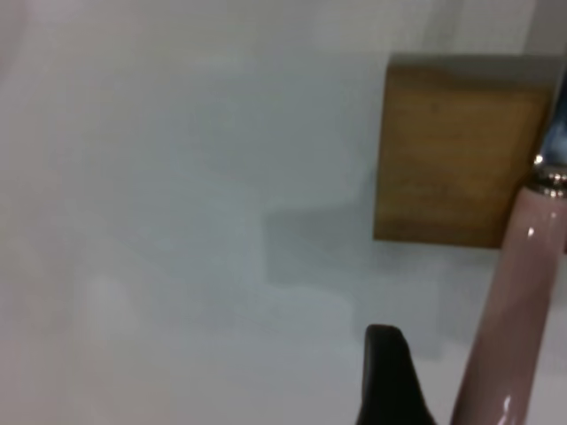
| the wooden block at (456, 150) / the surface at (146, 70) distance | 7.7 centimetres |
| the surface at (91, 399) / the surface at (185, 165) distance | 9.3 centimetres |
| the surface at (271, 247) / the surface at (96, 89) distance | 6.1 centimetres |
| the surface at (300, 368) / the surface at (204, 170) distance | 6.6 centimetres |
